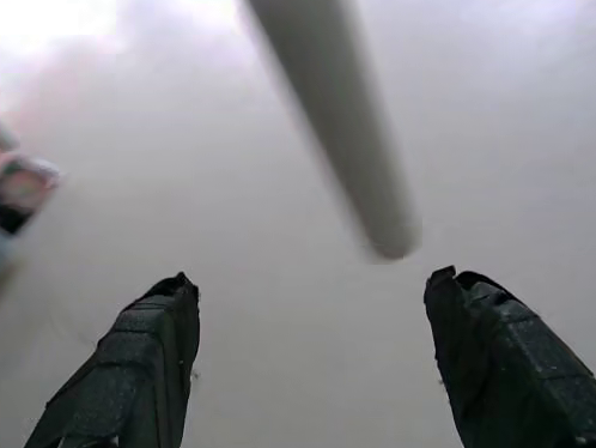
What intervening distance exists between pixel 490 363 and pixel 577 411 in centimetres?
1.5

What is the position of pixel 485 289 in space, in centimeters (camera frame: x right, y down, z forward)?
(3.4, 1.2, 8.9)

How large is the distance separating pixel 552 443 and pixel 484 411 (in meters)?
0.016

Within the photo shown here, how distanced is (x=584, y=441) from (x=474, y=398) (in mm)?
23

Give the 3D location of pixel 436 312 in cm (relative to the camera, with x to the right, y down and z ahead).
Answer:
(2.8, 1.8, 10.1)

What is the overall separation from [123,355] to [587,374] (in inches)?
2.59

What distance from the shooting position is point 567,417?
0.063m

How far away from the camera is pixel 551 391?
6.5 centimetres

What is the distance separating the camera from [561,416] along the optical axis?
0.208 feet

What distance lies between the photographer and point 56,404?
6.3 cm

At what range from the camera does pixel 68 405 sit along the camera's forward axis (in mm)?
63

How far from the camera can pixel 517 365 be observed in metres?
0.071

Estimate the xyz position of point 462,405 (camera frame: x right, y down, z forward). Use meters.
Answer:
(0.029, 0.032, 0.087)

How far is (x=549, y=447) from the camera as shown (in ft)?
0.211

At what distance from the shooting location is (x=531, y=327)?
7.7 centimetres

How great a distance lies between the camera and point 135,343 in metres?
0.072
